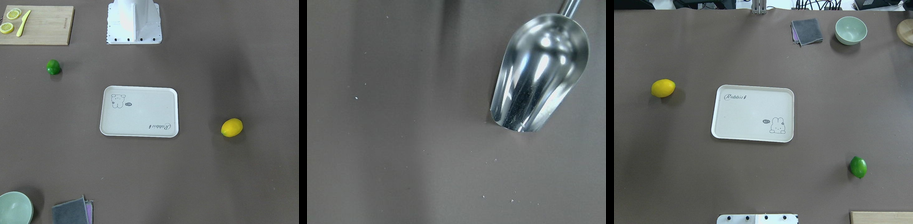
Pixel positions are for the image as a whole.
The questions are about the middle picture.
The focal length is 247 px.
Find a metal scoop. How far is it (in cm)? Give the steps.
Pixel: (539, 74)
Opposite edges: (509, 40), (572, 87)
Size in pixels = √((572 − 509)² + (87 − 40)²) = 79 px
True size ≈ 10.1 cm
Distance from the camera = focal length × true size ÷ size in pixels = 247 × 10.1 ÷ 79 = 31.6 cm
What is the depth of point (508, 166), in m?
0.347
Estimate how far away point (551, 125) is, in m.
0.342
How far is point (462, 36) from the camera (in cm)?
33.7
